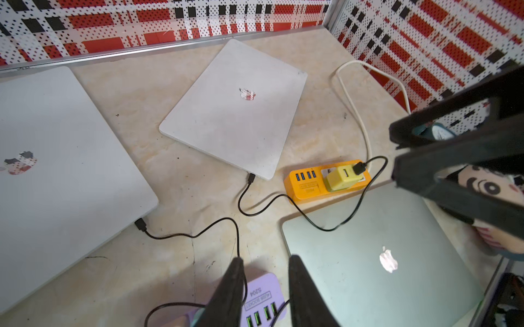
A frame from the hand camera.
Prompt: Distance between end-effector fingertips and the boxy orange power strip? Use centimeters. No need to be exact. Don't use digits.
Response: twenty-two centimetres

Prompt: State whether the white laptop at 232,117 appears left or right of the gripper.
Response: left

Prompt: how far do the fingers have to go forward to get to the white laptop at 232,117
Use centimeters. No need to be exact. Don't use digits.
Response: twenty-nine centimetres

